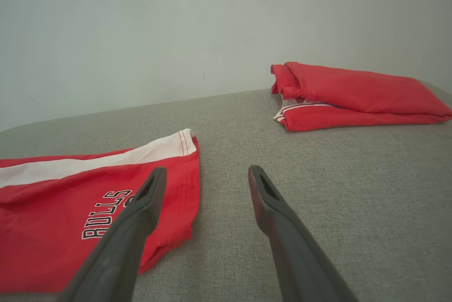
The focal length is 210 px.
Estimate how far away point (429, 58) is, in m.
0.46
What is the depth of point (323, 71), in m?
0.31
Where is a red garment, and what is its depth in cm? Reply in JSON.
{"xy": [356, 95], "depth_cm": 25.6}
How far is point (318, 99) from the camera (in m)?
0.26
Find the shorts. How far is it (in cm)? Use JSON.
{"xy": [29, 222], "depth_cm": 18.4}
